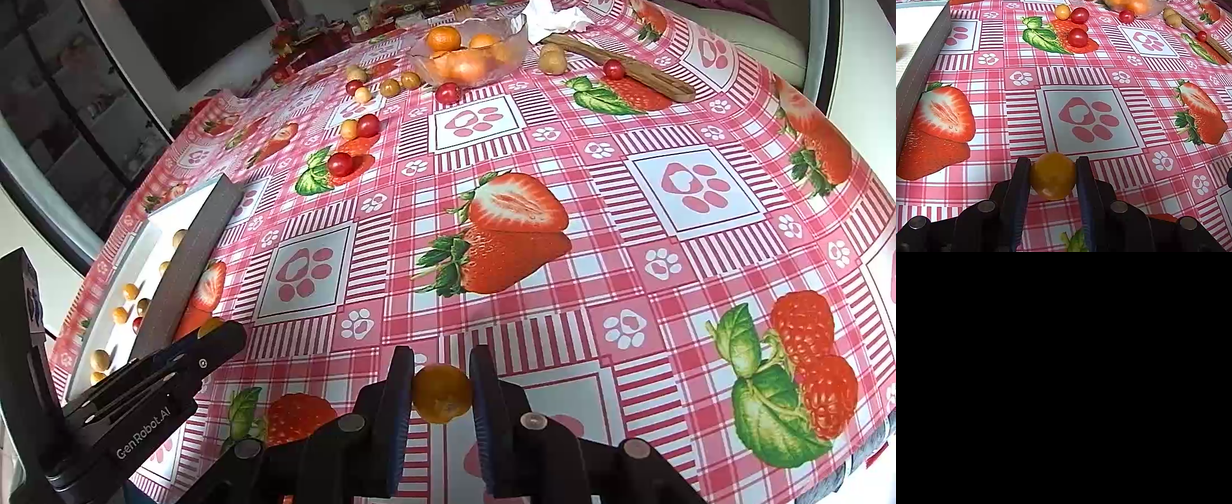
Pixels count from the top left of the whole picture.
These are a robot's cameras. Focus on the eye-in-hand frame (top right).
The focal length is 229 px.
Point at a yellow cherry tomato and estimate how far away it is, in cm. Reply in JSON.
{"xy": [1052, 176], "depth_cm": 10.9}
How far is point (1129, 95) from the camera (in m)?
0.204
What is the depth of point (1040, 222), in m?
0.121
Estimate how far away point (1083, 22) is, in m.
0.279
